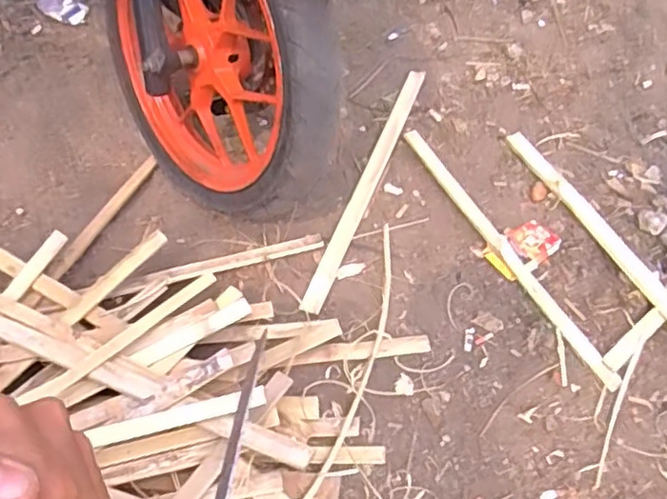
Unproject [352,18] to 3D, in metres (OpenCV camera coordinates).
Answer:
(0.038, -0.478, 1.335)

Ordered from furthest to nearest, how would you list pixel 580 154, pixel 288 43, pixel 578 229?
pixel 580 154, pixel 578 229, pixel 288 43

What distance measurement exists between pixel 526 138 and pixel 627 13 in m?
0.488

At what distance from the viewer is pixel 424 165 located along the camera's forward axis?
1079 millimetres

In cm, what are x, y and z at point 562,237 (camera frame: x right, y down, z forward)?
(35.2, -1.8, 99.0)

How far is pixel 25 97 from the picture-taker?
1.204m

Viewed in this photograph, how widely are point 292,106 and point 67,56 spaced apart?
712mm

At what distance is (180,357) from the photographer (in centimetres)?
83.4

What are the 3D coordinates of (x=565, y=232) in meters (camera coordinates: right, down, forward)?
(0.359, -0.026, 0.997)

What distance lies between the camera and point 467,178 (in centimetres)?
108.0

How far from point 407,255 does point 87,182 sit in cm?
54.7

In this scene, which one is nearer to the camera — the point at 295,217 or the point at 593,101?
the point at 295,217

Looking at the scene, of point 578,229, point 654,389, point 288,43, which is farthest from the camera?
point 578,229

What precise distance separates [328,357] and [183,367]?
7.55 inches

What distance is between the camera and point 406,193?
41.41 inches

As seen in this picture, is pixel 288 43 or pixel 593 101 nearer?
pixel 288 43

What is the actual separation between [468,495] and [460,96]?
721 millimetres

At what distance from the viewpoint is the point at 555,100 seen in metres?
1.182

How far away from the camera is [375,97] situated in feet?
3.901

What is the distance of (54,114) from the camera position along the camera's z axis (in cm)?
118.6

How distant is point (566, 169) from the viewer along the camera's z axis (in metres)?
1.094

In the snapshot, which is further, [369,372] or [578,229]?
[578,229]

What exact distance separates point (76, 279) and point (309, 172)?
41.2cm
